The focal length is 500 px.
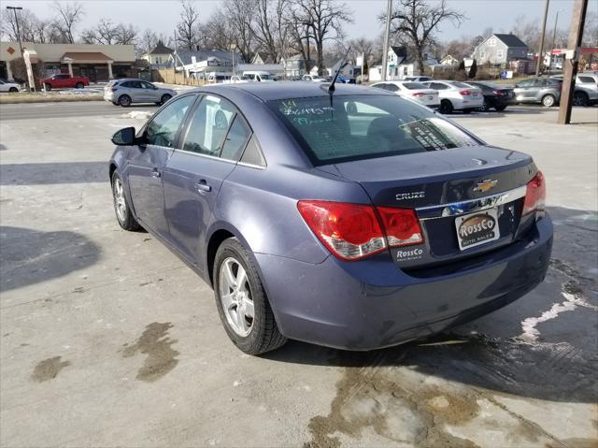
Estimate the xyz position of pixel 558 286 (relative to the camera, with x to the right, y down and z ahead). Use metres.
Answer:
(2.06, 0.50, 3.94)

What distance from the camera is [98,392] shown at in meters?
2.72

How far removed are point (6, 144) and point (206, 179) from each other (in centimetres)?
1125

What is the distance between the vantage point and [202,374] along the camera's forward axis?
286cm

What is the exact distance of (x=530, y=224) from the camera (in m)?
2.89

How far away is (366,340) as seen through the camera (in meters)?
2.38

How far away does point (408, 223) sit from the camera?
2312 millimetres

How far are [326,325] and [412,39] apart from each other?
6785 cm

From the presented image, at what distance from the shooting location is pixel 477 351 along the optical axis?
303 centimetres

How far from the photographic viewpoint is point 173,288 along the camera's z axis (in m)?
3.99

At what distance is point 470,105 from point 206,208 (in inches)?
807

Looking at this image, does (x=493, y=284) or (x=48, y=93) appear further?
(x=48, y=93)

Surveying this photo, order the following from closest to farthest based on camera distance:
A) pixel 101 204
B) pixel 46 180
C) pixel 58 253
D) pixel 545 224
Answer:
pixel 545 224 → pixel 58 253 → pixel 101 204 → pixel 46 180

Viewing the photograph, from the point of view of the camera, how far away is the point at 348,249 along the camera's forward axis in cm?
229

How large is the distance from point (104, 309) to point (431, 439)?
2.49 meters

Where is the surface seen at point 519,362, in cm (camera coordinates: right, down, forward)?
(130, 82, 292)

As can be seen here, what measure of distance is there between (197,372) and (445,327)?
142cm

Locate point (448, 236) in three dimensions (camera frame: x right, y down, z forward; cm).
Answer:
(73, 6, 242)

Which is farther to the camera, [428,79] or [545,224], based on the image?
[428,79]

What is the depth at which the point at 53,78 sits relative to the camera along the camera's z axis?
51906 millimetres

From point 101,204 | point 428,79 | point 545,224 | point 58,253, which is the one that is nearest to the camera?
point 545,224

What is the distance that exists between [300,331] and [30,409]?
1.48 meters

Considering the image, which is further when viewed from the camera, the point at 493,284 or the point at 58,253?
the point at 58,253
